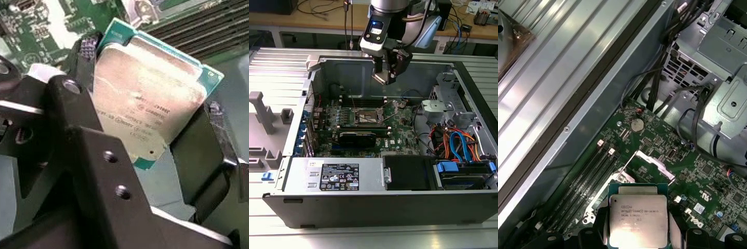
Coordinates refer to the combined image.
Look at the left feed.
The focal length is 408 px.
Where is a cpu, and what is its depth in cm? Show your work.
Position in the image: (151, 105)
Endpoints: (95, 64), (185, 124)
Apparent span = sqrt((185 - 95)^2 + (124 - 64)^2) = 108 px
Actual span ≈ 4.2 cm
Distance from the camera = focal length * actual span / apparent span = 408 * 4.2 / 108 = 15.9 cm
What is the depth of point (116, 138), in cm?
9.9
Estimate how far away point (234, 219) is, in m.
0.11
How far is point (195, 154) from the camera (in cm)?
14.5
